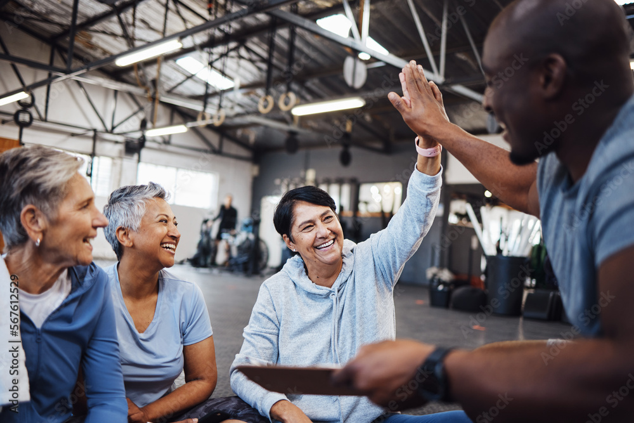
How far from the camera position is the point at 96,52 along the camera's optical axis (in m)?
11.9

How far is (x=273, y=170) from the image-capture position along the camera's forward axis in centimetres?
1485

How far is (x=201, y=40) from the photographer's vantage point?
9867 mm

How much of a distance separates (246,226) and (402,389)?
446 inches

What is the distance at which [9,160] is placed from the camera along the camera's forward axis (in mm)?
1052

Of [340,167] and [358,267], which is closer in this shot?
[358,267]

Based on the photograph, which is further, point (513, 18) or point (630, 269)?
point (513, 18)

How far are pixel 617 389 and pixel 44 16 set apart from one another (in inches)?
506

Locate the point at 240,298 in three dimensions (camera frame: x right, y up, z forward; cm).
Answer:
(-108, -123, 662)

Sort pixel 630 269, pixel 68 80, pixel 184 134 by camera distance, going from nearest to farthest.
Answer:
pixel 630 269 < pixel 68 80 < pixel 184 134

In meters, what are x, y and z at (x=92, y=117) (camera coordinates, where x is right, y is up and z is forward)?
(-5.99, 2.50, 12.43)

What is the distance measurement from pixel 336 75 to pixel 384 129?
254 cm

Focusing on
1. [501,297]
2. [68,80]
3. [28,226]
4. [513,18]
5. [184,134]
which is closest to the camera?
[513,18]

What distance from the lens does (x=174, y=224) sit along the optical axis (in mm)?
1745

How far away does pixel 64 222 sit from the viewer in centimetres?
107

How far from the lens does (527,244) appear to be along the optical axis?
6527 millimetres

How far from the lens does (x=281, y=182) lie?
14398mm

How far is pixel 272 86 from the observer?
1046 cm

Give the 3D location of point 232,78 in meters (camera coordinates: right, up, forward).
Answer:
(-2.01, 3.15, 11.10)

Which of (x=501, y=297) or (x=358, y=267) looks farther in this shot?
(x=501, y=297)

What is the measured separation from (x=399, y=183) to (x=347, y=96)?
498 cm

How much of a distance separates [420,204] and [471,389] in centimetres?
85

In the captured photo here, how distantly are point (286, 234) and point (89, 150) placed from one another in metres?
12.2
